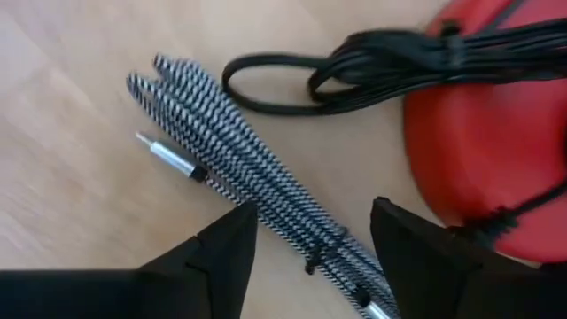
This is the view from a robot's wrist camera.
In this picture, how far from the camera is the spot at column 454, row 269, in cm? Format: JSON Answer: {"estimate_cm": 6}
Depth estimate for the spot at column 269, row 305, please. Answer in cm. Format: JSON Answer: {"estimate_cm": 13}
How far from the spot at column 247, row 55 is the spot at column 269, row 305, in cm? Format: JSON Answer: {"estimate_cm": 12}
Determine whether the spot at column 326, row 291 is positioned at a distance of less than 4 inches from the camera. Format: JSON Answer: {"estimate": false}
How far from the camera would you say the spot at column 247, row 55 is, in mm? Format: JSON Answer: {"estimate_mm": 130}
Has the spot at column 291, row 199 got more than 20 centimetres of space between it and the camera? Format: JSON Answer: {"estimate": false}
